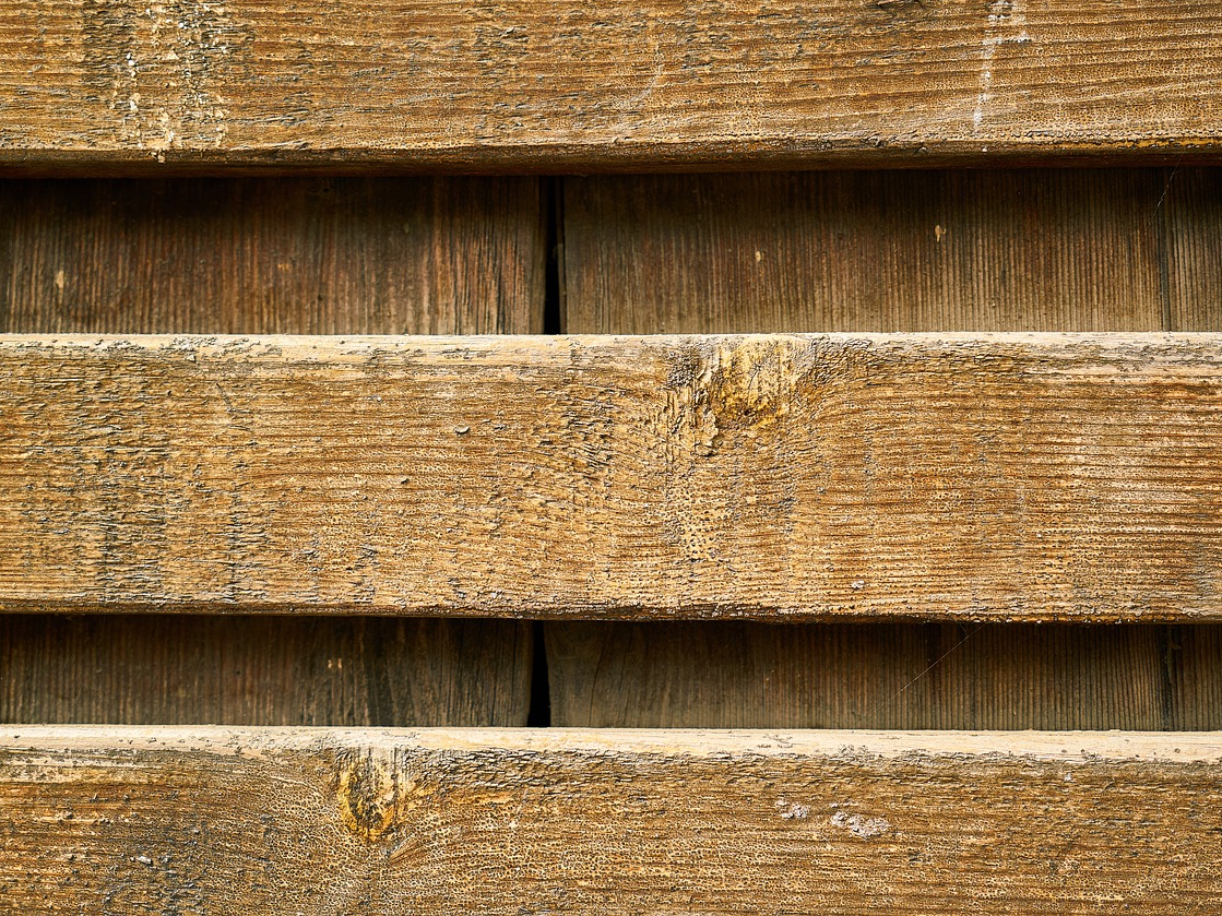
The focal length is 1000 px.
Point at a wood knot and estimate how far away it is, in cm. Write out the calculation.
Position in the image: (751, 381)
Edge pixels: (701, 407), (809, 348)
Apparent size = √((809 − 701)² + (407 − 348)²) = 123 px
Physical size ≈ 2.8 cm
Depth = focal length × physical size ÷ apparent size = 1000 × 2.8 ÷ 123 = 22.8 cm
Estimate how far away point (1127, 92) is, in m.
0.233
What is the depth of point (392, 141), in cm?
23.8
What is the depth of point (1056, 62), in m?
0.234
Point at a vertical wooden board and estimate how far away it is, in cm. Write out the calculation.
Position in the image: (864, 250)
Edge pixels: (567, 254), (1153, 247)
Apparent size = √((1153 − 567)² + (254 − 247)²) = 586 px
Physical size ≈ 14.7 cm
Depth = focal length × physical size ÷ apparent size = 1000 × 14.7 ÷ 586 = 25.1 cm
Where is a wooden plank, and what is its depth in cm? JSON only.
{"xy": [253, 670], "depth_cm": 25.4}
